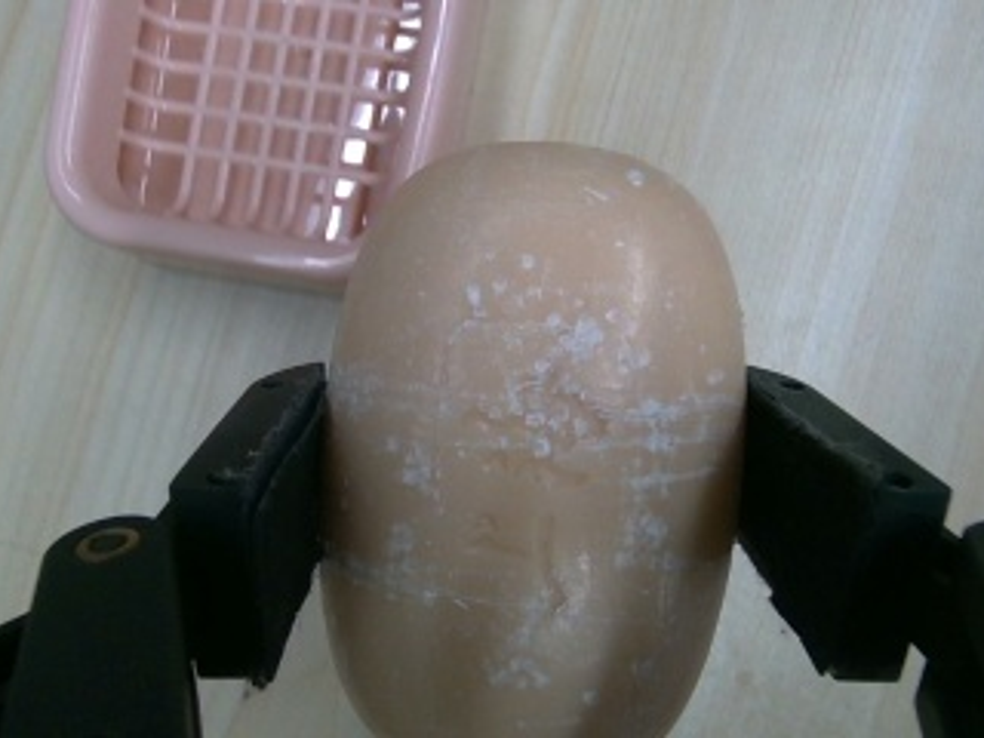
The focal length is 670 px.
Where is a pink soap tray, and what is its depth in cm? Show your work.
Position in the image: (253, 112)
Edges: (47, 144), (456, 144)
Size in pixels = 456 - 47 = 409 px
Physical size ≈ 8.9 cm
Distance from the camera = focal length * physical size / size in pixels = 670 * 8.9 / 409 = 14.6 cm
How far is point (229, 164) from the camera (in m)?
0.154
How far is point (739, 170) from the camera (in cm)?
16.6
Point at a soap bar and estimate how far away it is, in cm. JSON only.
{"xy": [539, 361], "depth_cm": 7.3}
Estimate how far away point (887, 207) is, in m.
0.164
